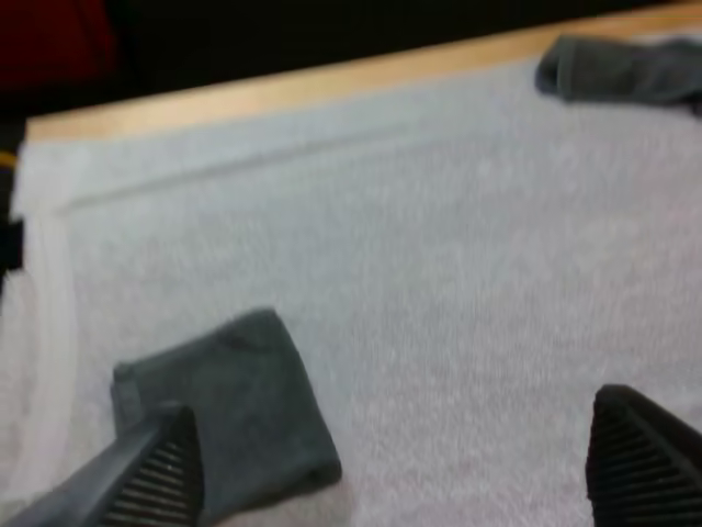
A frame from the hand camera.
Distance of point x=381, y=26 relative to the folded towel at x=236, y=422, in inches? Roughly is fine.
About 33 inches.
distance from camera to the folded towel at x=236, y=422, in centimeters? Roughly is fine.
Roughly 49 centimeters from the viewpoint.
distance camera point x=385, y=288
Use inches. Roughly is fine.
23 inches or so.
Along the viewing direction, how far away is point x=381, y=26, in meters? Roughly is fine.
I'd say 1.13 meters.
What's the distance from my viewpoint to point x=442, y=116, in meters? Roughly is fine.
Roughly 0.71 meters.
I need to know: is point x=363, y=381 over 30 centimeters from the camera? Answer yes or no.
Yes
